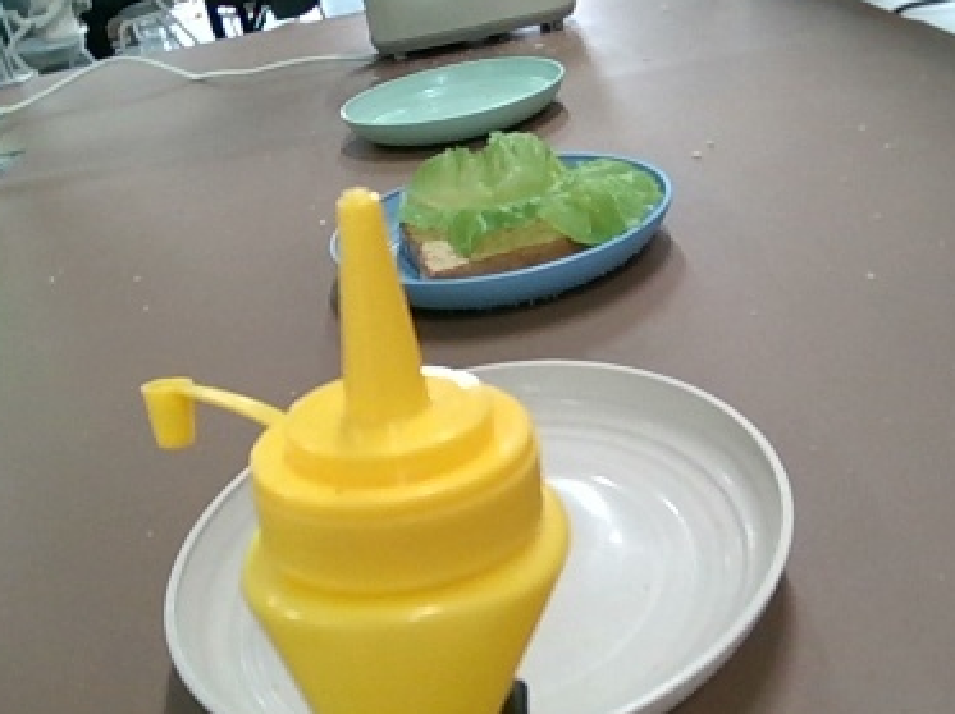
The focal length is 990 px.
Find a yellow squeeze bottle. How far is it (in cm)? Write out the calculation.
Position in the image: (405, 561)
Endpoints: (268, 634), (566, 531)
Size in pixels = sqrt((566 - 268)**2 + (634 - 531)**2) = 315 px
Actual size ~ 3.6 cm
Depth = focal length * actual size / size in pixels = 990 * 3.6 / 315 = 11.3 cm
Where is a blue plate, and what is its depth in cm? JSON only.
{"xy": [531, 285], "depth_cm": 48.9}
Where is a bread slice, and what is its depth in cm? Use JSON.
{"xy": [433, 254], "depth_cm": 54.0}
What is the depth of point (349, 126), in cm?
83.7
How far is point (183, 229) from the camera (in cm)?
72.5
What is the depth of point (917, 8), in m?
0.968
